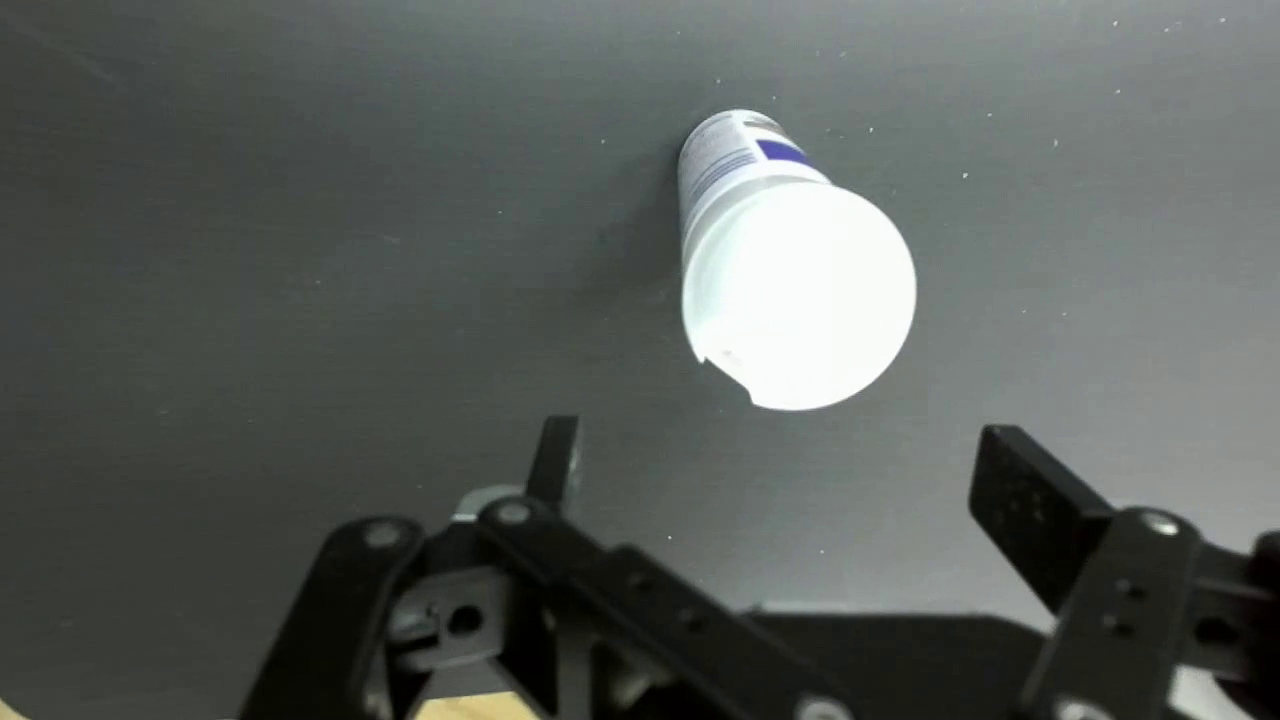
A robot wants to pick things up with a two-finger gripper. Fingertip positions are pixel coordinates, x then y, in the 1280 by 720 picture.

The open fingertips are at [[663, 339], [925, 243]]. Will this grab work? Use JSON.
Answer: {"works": true}

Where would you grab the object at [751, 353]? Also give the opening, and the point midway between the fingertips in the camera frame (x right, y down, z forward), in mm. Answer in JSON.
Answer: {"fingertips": [[658, 334], [918, 209]], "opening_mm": 90, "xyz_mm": [44, -29, 235]}

